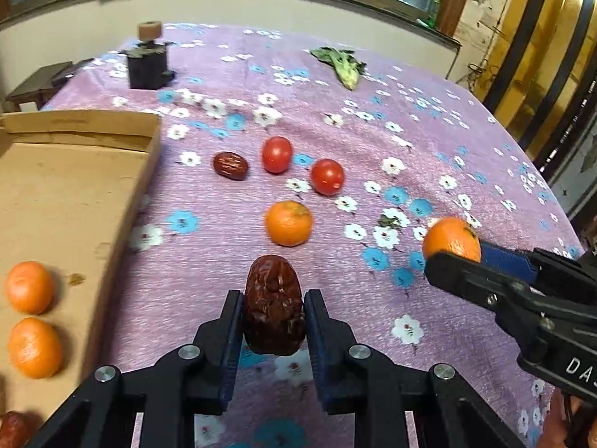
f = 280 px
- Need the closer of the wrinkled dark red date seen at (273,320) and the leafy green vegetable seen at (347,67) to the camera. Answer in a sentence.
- The wrinkled dark red date is closer to the camera.
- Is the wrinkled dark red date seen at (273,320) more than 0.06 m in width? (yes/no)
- No.
